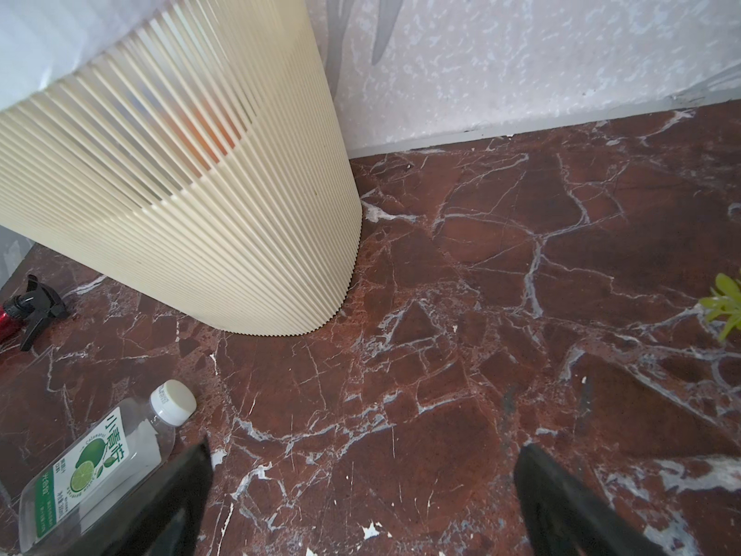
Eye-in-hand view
Would the cream slatted plastic bin at pixel <180, 145> have to move leftward in the picture to reach its centre? no
If a conveyor moved the lime bottle at pixel <66, 499> sideways until it reached the gripper, would it carry the lime bottle at pixel <66, 499> left or right in the camera image? right
Which edge of the photo, left or right, is the lime bottle at pixel <66, 499> nearer to? left
